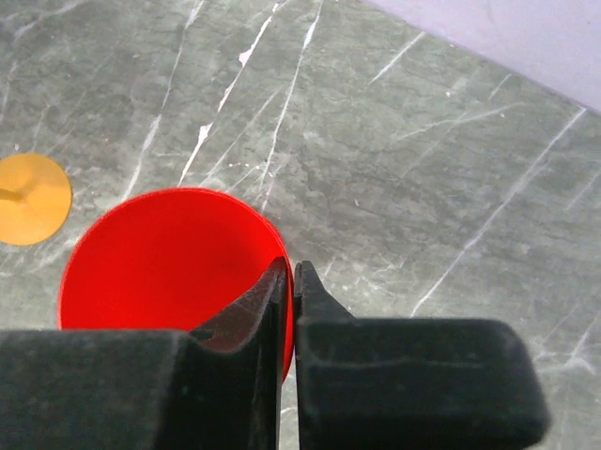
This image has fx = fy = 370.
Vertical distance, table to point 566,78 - 0.6in.
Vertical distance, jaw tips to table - 5.7in.
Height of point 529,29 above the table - 1.7in.
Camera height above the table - 11.6in.
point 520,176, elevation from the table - 0.0in.
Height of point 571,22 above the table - 2.5in.
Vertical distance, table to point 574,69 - 1.1in.
